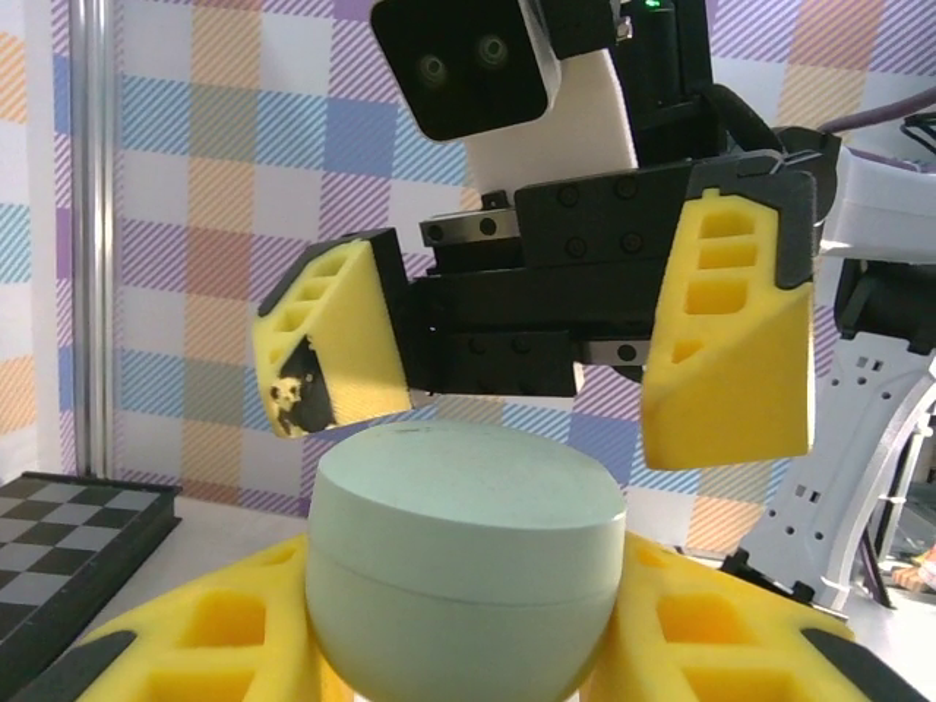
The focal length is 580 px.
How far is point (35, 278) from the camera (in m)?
0.682
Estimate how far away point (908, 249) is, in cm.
35.0
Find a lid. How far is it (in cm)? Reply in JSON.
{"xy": [465, 512], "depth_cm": 5.9}
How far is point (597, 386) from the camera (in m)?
0.731
